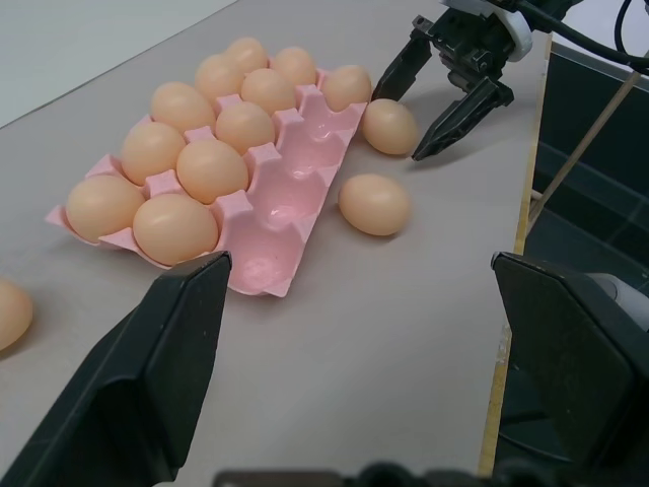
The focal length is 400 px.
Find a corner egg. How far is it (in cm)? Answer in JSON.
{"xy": [390, 126], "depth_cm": 29.8}
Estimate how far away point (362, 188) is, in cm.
24.3
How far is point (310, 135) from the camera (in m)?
0.278
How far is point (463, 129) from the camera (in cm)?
28.8
